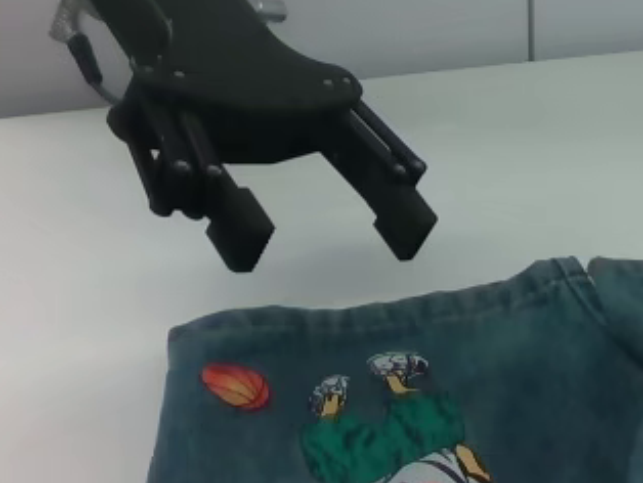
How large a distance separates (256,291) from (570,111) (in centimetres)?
26.9

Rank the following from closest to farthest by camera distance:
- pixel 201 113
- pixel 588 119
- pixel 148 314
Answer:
pixel 201 113, pixel 148 314, pixel 588 119

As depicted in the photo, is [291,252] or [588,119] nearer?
[291,252]

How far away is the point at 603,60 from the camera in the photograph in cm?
83.6

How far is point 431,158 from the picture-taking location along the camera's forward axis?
70.6 centimetres

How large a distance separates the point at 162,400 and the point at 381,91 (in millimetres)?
359

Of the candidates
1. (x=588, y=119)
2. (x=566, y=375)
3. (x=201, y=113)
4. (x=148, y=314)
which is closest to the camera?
(x=201, y=113)

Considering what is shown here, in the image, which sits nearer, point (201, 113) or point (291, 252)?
point (201, 113)

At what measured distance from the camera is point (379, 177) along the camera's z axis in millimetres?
436

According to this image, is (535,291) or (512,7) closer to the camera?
(535,291)

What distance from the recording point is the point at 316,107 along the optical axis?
0.425 metres

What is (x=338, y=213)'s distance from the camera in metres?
0.652

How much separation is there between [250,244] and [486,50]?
49.9 cm

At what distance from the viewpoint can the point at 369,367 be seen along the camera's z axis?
0.517 metres

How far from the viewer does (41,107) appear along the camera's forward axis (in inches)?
33.58

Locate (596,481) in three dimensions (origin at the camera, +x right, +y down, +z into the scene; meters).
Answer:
(0.096, 0.084, 0.433)

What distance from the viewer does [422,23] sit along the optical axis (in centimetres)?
84.1

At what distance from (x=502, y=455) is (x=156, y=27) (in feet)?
0.646

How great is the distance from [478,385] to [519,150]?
243 mm

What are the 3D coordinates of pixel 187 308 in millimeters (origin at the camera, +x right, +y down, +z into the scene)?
(-61, 30, 579)

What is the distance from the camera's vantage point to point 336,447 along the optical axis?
0.471 m

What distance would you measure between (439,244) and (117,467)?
205 mm

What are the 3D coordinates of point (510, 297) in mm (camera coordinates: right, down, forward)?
(84, 25, 551)
